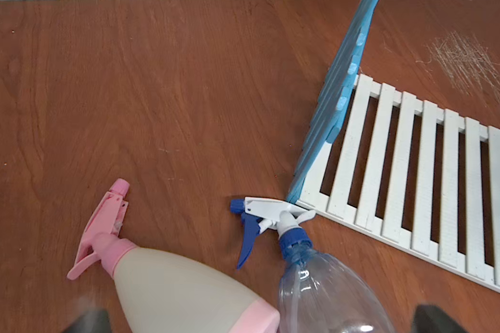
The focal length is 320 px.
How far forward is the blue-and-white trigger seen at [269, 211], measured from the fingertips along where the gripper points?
206 millimeters
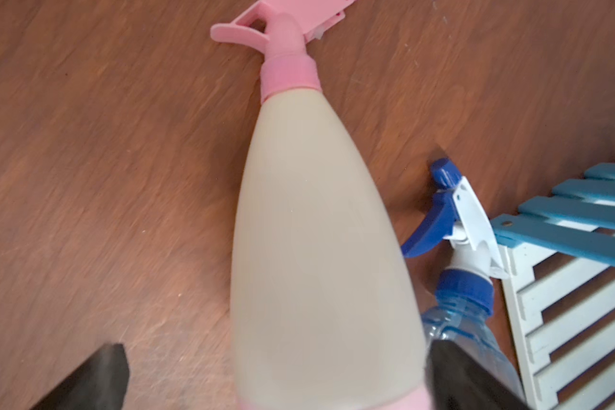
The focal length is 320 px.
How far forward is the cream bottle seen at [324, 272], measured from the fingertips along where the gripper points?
25 millimeters
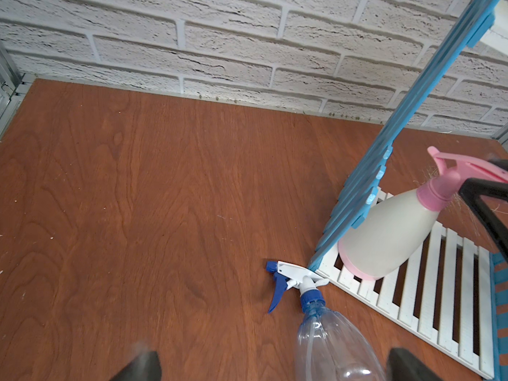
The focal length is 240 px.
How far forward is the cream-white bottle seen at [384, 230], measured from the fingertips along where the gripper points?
196 millimeters
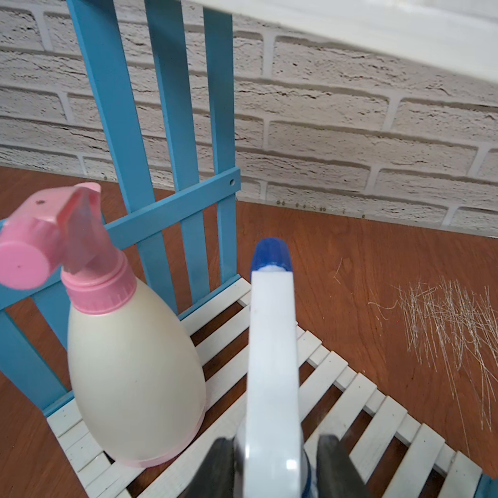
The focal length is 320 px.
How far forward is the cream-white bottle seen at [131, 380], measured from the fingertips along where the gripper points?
80 millimeters
